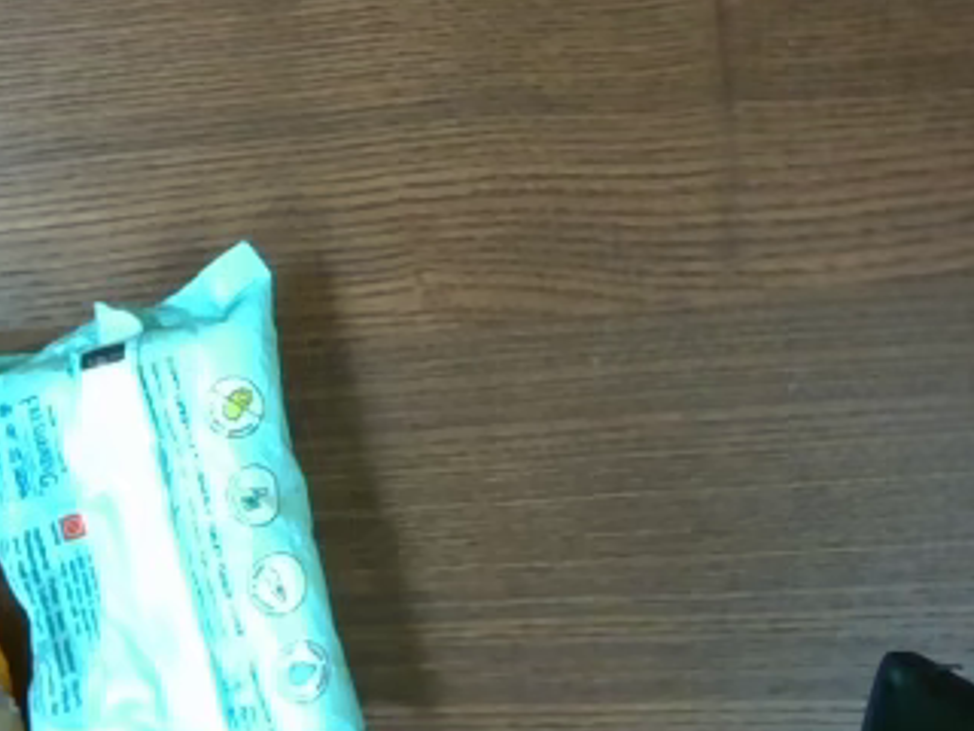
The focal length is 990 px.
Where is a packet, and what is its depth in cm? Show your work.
Location: (132, 476)
Edge pixels: (21, 603), (307, 530)
Size in pixels = sqrt((307 - 21)**2 + (603 - 530)**2) = 295 px
Actual size ~ 6.4 cm
Depth = focal length * actual size / size in pixels = 990 * 6.4 / 295 = 21.5 cm
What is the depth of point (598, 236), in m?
0.233
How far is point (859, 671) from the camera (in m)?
0.231
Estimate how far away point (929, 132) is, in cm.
23.2
